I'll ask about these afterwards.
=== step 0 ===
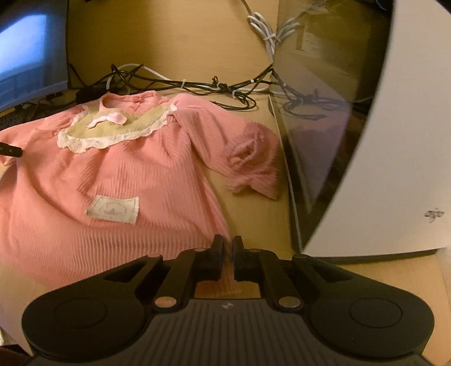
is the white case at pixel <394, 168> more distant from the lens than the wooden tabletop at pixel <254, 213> no
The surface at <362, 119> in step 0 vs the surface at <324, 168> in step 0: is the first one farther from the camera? no
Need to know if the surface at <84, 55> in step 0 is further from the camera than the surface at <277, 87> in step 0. yes
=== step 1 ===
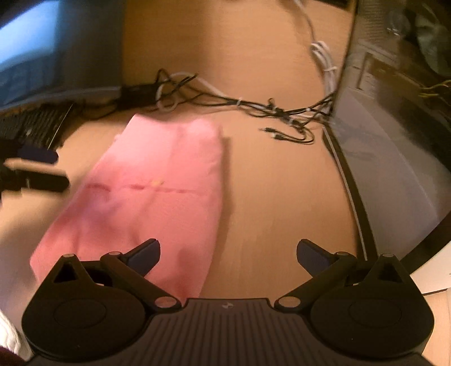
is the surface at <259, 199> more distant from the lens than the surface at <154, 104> no
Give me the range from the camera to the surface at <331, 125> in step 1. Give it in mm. roughly 363mm
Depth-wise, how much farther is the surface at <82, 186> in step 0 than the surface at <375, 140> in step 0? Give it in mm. roughly 119mm
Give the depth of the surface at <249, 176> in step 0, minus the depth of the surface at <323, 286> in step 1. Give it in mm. 144mm
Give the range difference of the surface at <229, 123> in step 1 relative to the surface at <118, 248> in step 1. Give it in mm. roughly 224mm
